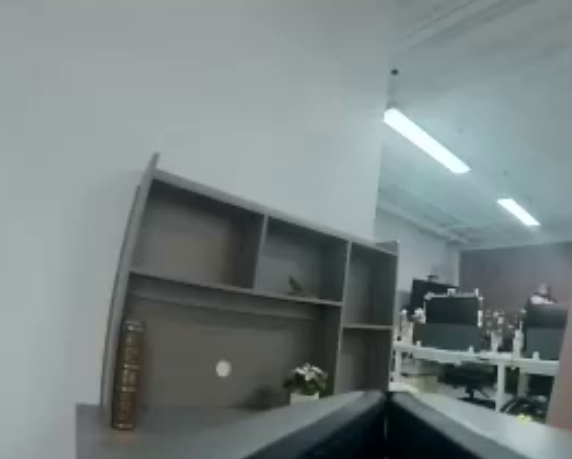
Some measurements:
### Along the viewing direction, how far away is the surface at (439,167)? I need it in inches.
137.9 inches

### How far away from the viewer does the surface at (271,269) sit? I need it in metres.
1.045 metres

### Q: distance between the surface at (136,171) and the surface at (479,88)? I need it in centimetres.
252.6 centimetres

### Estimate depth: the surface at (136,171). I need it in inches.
33.9 inches

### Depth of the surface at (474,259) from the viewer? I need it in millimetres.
5147 millimetres

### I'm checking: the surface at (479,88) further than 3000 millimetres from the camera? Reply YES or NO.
NO

